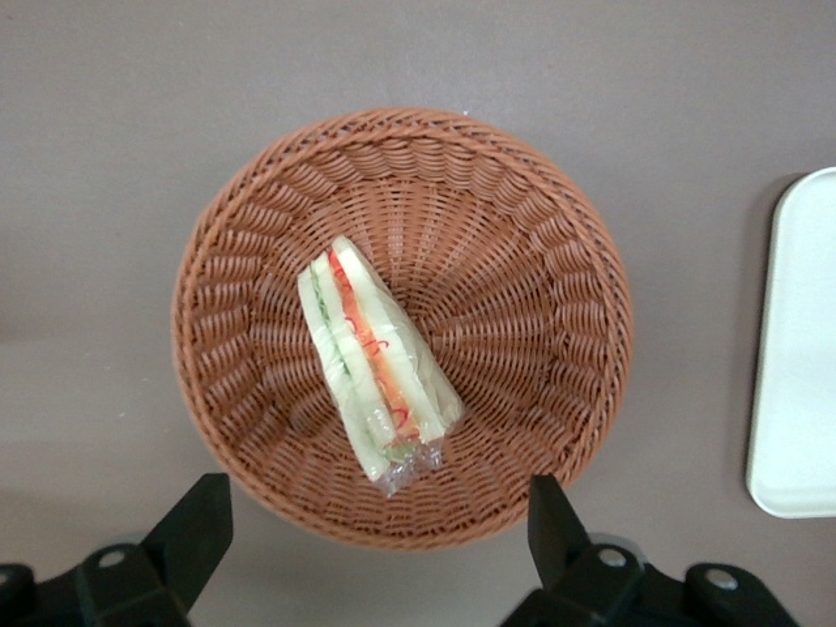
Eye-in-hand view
end effector tip to the reddish-brown wicker basket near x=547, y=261 distance: 0.22 metres.
